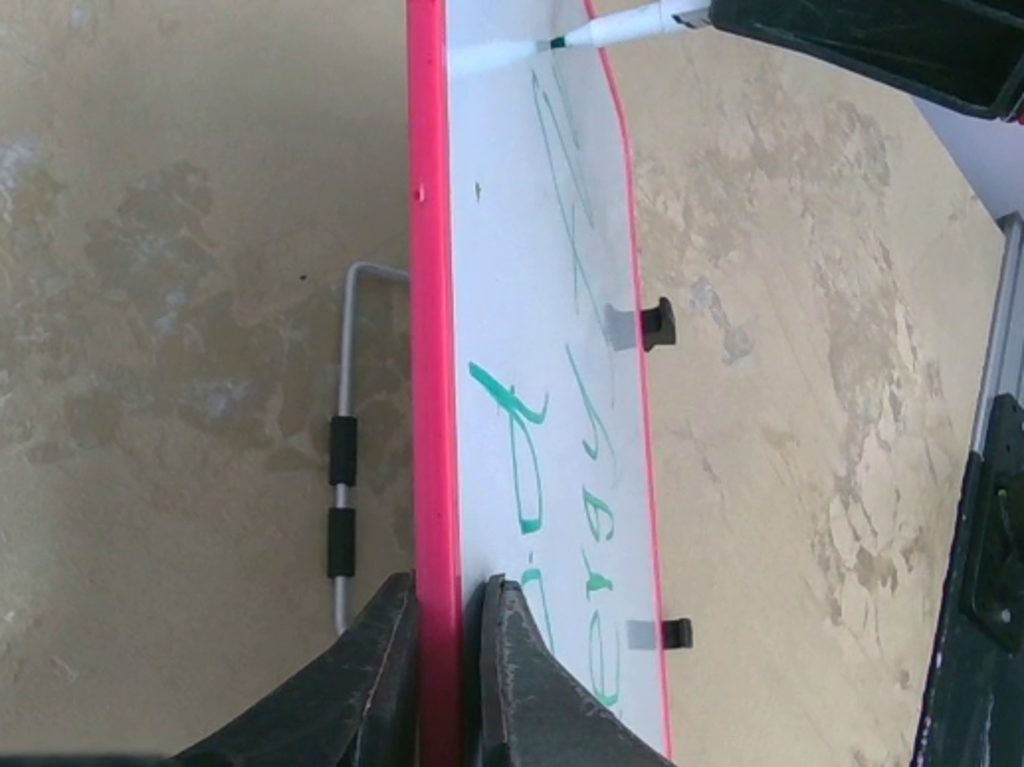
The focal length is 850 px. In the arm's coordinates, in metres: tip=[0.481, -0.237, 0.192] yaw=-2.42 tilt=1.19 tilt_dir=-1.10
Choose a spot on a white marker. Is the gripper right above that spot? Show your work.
White marker: at (646, 14)
Spot straight below the gripper: (199, 645)
Error right in the picture ≈ 0.068 m
Error up in the picture ≈ 0.171 m
Picture right, in the arm's axes = (cos(yaw), sin(yaw)) = (cos(-2.42), sin(-2.42)) = (-0.751, -0.661)
Picture up, in the arm's axes = (-sin(yaw), cos(yaw)) = (0.661, -0.751)
Move = error right × picture right + error up × picture up = 0.068 × (-0.751, -0.661) + 0.171 × (0.661, -0.751) = (0.062, -0.173) m
Target = tip + move = (0.481, -0.237) + (0.062, -0.173) = (0.543, -0.410) m
Length of the move = √(0.062² + (-0.173)²) = 0.184 m
Lined up (within 0.02 m)? 0.184 ≥ 0.02, so no
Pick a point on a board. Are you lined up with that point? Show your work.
Board: at (531, 431)
Spot straight below the gripper: (199, 645)
Error right in the picture ≈ 0.029 m
Error up in the picture ≈ 0.040 m
Picture right, in the arm's axes = (cos(yaw), sin(yaw)) = (cos(-2.42), sin(-2.42)) = (-0.751, -0.661)
Picture up, in the arm's axes = (-sin(yaw), cos(yaw)) = (0.661, -0.751)
Move = error right × picture right + error up × picture up = 0.029 × (-0.751, -0.661) + 0.040 × (0.661, -0.751) = (0.005, -0.049) m
Target = tip + move = (0.481, -0.237) + (0.005, -0.049) = (0.486, -0.286) m
Length of the move = √(0.005² + (-0.049)²) = 0.049 m
Lined up (within 0.02 m)? 0.049 ≥ 0.02, so no
